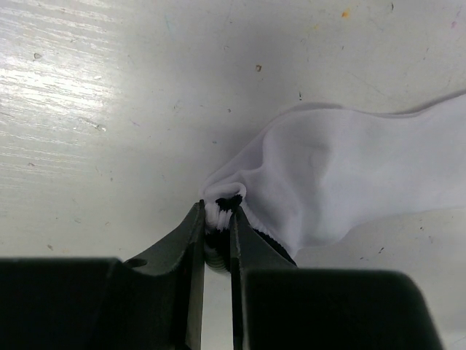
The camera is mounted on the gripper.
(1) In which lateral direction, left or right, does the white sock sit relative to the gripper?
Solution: Looks like right.
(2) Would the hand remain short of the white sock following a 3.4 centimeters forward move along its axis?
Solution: No
